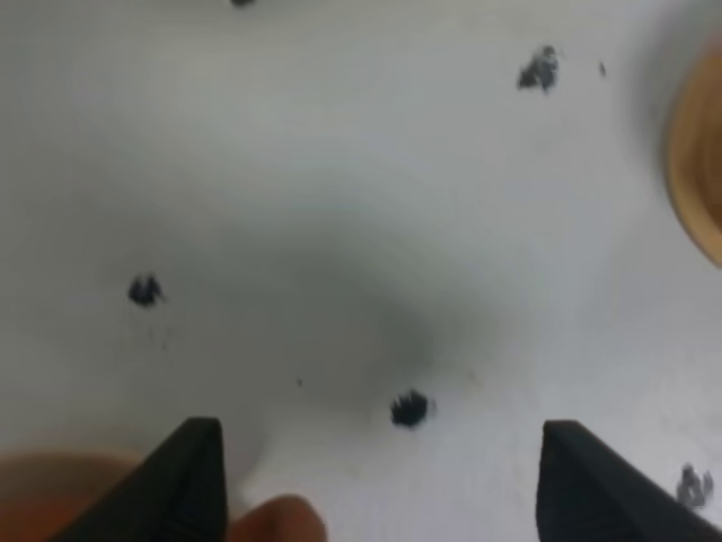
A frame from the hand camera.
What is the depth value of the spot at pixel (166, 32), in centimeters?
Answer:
17.0
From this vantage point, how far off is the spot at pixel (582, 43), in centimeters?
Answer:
16.7
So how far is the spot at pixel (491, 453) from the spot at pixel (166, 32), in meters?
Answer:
0.132
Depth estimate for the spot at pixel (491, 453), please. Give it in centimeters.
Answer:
17.3
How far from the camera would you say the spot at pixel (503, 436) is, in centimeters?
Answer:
17.3
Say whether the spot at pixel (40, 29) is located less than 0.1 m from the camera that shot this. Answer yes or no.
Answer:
No
